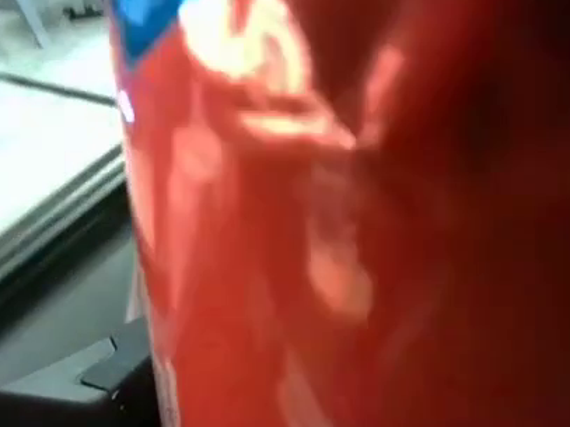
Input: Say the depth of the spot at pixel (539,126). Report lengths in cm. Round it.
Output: around 4 cm
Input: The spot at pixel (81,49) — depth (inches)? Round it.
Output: around 105 in
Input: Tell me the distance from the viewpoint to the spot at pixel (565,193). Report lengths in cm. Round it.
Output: around 4 cm
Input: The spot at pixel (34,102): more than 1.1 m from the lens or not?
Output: yep
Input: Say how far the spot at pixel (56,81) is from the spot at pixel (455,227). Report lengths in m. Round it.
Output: around 2.72 m
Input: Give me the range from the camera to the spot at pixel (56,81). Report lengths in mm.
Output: around 2405 mm
